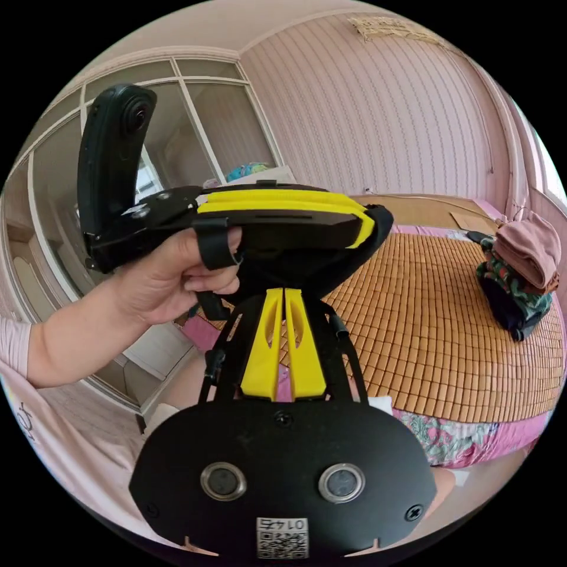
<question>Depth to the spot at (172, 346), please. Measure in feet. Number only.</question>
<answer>4.4</answer>
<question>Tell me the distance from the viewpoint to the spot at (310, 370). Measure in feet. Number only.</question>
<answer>0.2</answer>
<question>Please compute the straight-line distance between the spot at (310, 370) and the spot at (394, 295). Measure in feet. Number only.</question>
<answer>2.0</answer>
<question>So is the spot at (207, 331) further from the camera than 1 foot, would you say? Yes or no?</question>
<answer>Yes.</answer>
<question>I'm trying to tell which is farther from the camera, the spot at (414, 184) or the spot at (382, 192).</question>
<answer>spot at (382, 192)</answer>
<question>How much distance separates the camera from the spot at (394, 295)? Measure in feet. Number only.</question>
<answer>1.7</answer>
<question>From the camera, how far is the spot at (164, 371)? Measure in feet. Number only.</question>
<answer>4.2</answer>
